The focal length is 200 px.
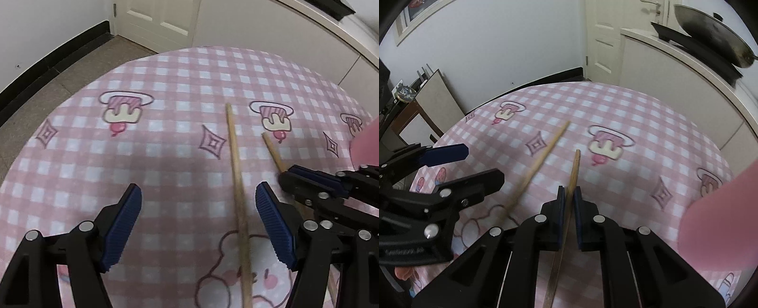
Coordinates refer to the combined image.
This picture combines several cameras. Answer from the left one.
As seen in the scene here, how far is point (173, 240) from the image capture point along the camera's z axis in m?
0.133

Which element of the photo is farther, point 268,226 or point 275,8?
point 275,8

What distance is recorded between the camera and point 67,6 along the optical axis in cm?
87.4

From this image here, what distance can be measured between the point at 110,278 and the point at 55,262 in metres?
0.060

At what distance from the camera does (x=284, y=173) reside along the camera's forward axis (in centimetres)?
15.5

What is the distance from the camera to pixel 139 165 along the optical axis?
156 mm

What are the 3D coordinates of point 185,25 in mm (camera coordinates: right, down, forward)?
(-29, -719, 985)

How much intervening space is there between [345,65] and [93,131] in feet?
1.499

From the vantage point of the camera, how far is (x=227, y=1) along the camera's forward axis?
0.347m

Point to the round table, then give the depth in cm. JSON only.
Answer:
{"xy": [164, 82], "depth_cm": 19.9}

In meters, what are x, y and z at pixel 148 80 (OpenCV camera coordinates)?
(-0.043, -0.075, 0.198)

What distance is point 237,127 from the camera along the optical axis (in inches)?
7.26

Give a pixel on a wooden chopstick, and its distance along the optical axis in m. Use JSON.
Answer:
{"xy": [238, 194], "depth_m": 0.154}

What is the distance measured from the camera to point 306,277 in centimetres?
4.9

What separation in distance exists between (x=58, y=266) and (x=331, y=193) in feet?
0.660

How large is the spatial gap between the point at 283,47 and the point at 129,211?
0.432 m

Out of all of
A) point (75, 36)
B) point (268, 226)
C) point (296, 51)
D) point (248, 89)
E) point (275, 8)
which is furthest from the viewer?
point (75, 36)

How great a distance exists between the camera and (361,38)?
0.270 m

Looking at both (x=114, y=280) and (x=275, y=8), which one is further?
(x=275, y=8)
